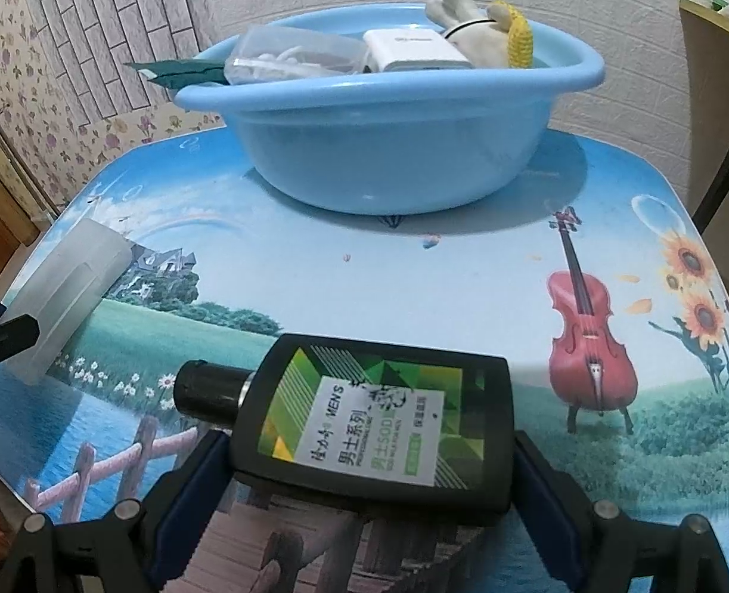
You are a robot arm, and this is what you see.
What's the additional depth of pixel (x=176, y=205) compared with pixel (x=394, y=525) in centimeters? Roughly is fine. Approx. 14cm.
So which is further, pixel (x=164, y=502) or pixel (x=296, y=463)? Pixel (x=296, y=463).
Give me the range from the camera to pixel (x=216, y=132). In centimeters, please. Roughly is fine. Approx. 32cm.
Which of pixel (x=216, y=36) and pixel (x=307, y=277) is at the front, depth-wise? Pixel (x=307, y=277).
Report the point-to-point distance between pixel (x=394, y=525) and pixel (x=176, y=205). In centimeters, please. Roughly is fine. Approx. 25cm.
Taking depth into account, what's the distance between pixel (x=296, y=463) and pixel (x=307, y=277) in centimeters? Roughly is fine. Approx. 10cm.
